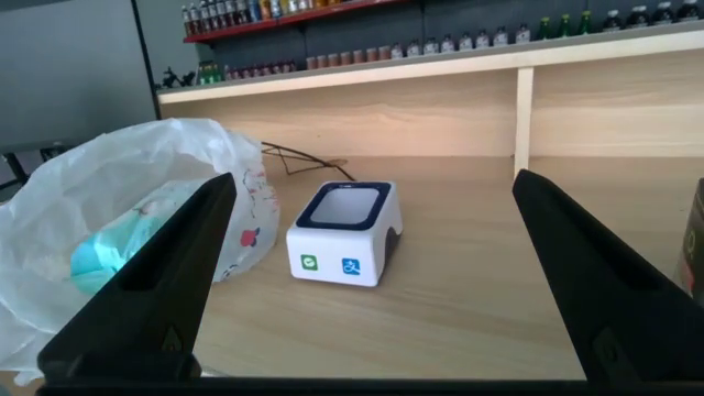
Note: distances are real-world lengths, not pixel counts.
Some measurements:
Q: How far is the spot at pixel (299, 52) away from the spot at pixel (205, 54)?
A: Best guess: 63.3 cm.
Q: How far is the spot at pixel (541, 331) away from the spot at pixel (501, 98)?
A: Best guess: 40.2 cm.
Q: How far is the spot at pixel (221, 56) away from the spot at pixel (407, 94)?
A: Best guess: 208.5 cm.
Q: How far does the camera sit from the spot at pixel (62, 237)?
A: 45.0 cm from the camera.
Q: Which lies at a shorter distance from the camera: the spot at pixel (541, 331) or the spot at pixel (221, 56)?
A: It looks like the spot at pixel (541, 331) is nearer.
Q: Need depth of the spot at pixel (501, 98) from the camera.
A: Looks like 56.8 cm.
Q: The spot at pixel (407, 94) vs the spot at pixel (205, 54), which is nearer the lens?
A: The closer one is the spot at pixel (407, 94).
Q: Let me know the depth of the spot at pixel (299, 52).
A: Approximately 216.9 cm.
